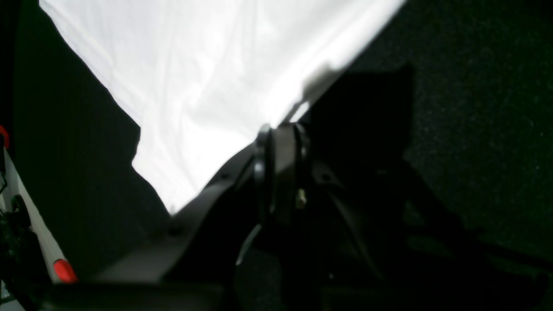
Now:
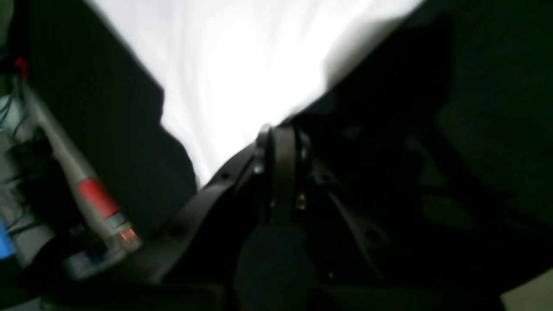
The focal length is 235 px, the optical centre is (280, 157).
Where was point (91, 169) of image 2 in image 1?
[63, 246]
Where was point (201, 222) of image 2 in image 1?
on the gripper
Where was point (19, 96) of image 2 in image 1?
out of view
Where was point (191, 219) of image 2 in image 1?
on the gripper
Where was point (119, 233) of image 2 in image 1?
out of view
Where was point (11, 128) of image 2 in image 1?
out of view
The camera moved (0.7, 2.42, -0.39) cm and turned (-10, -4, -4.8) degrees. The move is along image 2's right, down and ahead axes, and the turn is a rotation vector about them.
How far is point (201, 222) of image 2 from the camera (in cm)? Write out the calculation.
In image 1: it moves with the camera, so can't triangulate
Estimated depth ~ 6.6 cm
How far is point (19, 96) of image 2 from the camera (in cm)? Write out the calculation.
In image 1: out of view, so can't triangulate
Estimated depth ~ 52.2 cm
